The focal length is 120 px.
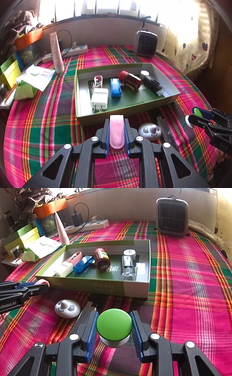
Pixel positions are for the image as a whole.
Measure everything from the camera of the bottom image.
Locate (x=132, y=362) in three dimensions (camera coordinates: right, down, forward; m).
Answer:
(0.021, 0.095, 0.117)

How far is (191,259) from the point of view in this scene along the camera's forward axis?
247mm

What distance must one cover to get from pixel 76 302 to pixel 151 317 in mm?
122

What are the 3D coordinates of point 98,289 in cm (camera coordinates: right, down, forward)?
(-3.0, 1.3, 19.9)

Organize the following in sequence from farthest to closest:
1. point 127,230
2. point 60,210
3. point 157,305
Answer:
1. point 60,210
2. point 127,230
3. point 157,305

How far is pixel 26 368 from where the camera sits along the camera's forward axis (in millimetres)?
39

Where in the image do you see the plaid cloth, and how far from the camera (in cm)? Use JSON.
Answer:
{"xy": [201, 289], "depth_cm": 17.8}

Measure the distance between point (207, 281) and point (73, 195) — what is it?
0.834 meters

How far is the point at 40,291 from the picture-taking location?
169 millimetres

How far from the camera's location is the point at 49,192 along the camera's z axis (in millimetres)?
518

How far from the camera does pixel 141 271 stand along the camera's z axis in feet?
0.770

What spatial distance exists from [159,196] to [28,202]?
77.5 centimetres

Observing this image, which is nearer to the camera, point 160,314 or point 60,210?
point 160,314

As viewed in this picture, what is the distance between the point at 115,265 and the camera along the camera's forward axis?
0.264 metres

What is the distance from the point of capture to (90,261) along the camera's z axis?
10.82 inches

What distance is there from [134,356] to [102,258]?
18.4 centimetres

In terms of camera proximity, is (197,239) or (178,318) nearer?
(178,318)

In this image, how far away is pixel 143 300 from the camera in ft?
0.606
